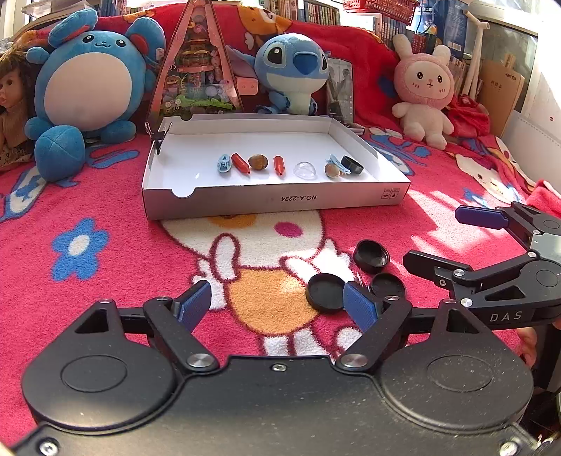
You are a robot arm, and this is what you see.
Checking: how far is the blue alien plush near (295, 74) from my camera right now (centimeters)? 41.2
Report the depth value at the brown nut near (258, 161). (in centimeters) 31.6
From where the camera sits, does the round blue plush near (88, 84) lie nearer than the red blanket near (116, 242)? Nope
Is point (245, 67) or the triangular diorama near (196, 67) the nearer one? triangular diorama near (196, 67)
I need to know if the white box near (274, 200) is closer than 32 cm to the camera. Yep
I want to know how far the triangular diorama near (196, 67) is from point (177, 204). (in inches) 11.6
